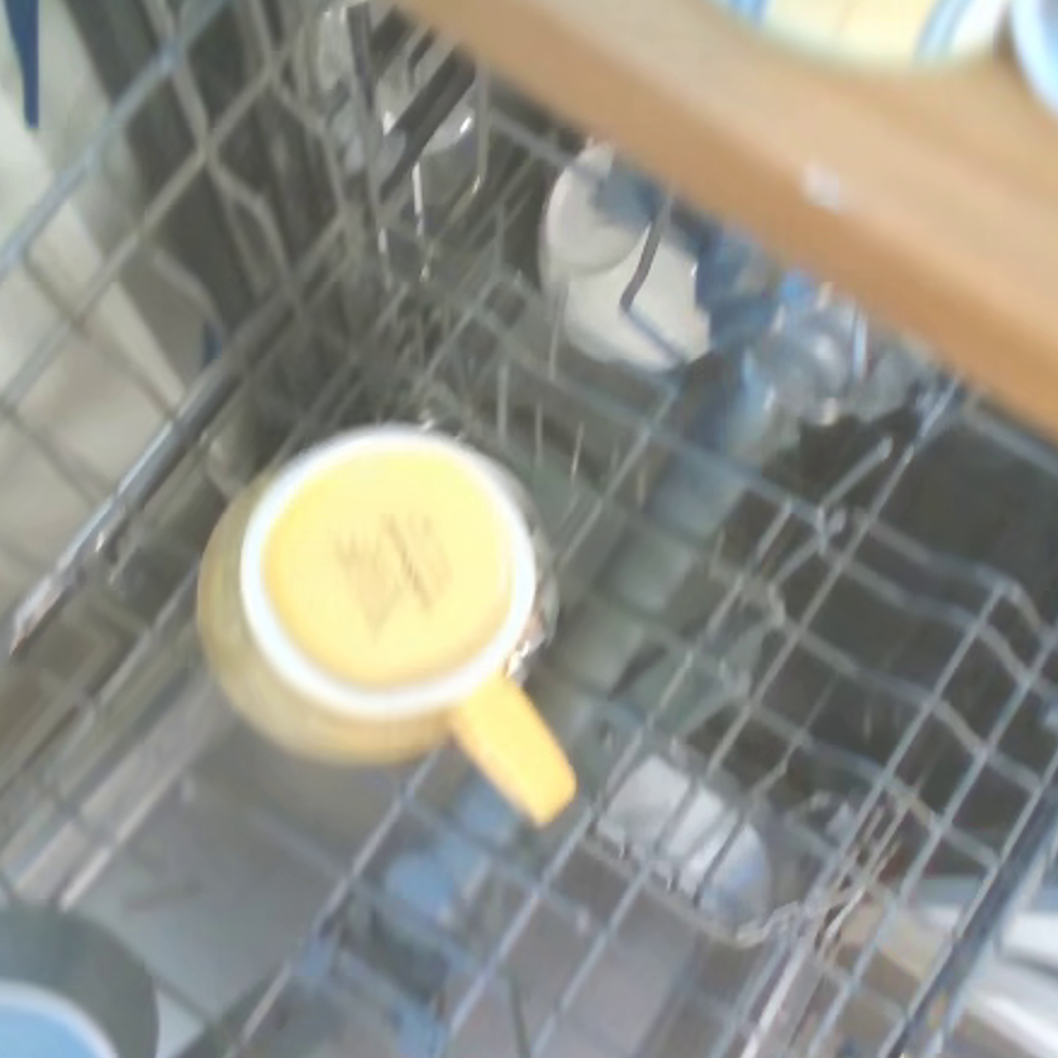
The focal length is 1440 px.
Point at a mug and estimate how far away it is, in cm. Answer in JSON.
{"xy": [372, 589], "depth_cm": 38.3}
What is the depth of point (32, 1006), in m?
0.387
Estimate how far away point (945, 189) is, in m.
0.242
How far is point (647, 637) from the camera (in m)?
0.503
